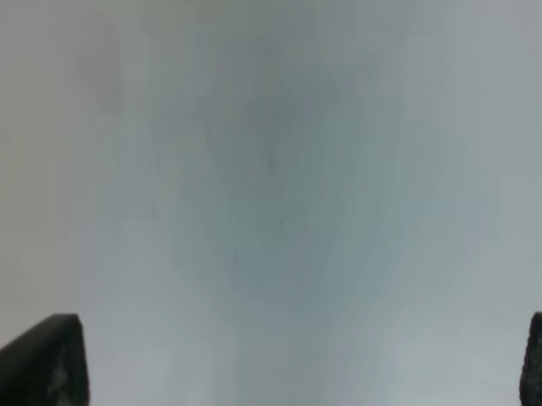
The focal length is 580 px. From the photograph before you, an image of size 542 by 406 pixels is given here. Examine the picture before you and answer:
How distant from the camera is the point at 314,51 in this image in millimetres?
346

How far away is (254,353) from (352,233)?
0.10 meters

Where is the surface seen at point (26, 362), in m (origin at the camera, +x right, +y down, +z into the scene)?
(-0.039, 0.026, 0.095)

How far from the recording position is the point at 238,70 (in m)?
0.35

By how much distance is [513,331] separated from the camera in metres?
0.36

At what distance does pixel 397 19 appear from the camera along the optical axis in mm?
344

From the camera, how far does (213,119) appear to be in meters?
0.35

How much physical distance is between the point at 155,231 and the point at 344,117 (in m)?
0.13

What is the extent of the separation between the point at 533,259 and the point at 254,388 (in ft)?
0.62

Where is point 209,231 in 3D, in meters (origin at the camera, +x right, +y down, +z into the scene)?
(-0.038, 0.018, 0.355)

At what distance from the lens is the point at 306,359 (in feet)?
1.18

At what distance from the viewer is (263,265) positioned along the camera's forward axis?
35.5cm

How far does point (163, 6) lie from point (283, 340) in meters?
0.21

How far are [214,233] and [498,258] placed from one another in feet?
0.57

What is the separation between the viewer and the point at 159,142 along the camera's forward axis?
351mm

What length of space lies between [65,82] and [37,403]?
286 millimetres

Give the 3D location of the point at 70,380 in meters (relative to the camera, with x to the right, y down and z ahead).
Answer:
(-0.038, 0.034, 0.111)

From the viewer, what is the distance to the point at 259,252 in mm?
355
